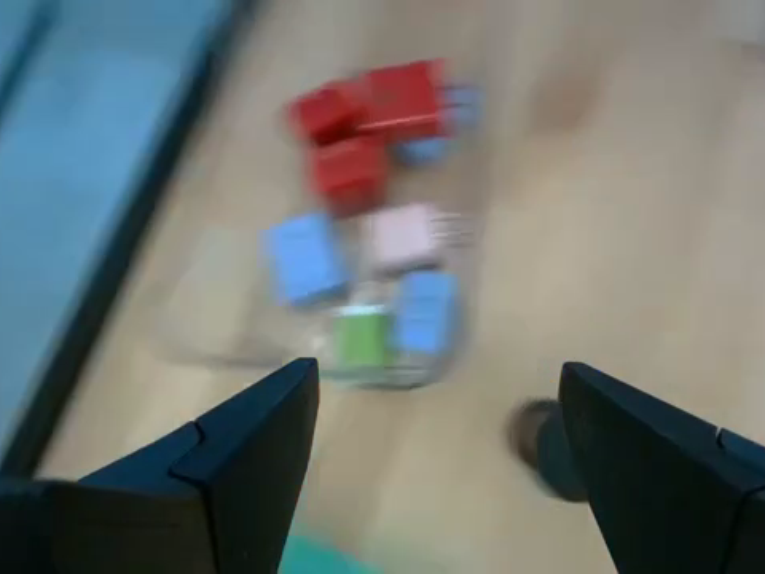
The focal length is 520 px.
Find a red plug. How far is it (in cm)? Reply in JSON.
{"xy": [325, 110], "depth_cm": 33.7}
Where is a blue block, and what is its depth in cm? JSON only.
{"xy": [305, 249], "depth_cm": 34.9}
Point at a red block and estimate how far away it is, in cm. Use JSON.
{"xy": [349, 161], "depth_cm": 32.7}
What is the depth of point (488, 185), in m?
0.37
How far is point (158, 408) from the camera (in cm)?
37.5
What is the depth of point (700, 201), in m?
0.35
